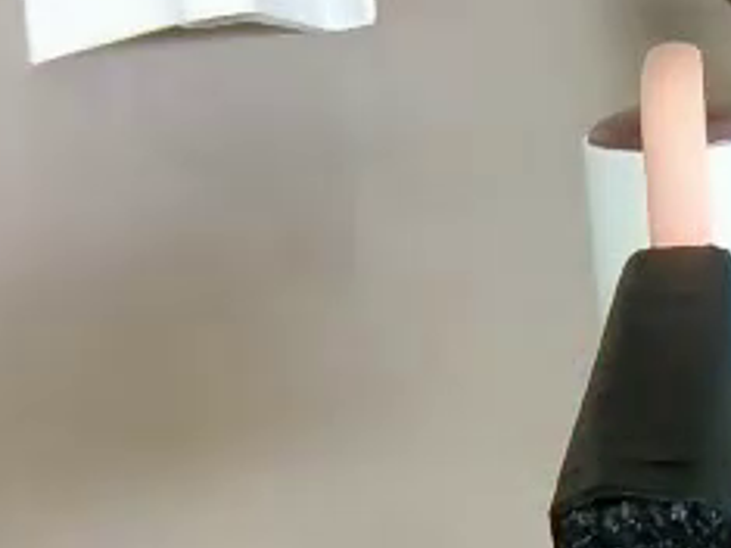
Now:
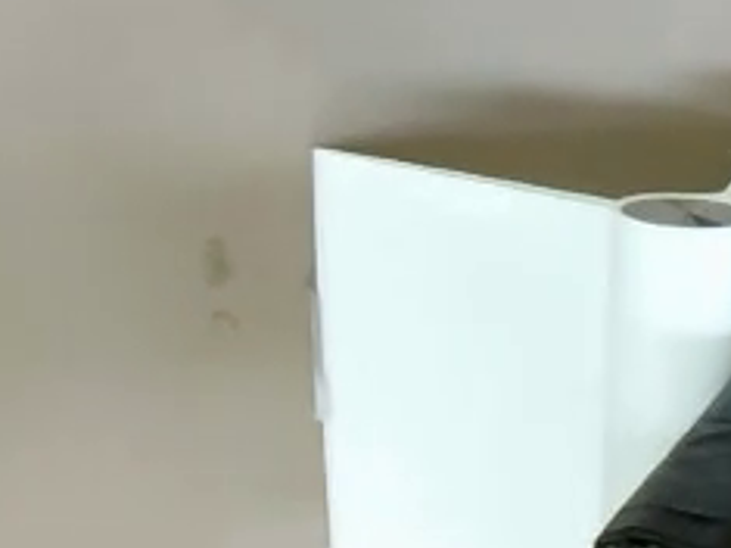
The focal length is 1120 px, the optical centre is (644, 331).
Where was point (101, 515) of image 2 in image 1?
out of view
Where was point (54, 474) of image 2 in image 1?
out of view
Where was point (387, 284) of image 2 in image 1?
out of view
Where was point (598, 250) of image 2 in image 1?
out of view
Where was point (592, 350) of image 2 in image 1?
out of view
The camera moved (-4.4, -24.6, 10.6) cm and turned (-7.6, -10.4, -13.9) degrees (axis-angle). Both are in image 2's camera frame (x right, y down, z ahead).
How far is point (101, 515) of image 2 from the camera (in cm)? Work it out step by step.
Match in image 1: out of view, so can't triangulate
Depth ≈ 25.1 cm
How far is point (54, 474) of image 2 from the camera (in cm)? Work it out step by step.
Match in image 1: out of view, so can't triangulate
Depth ≈ 24.4 cm
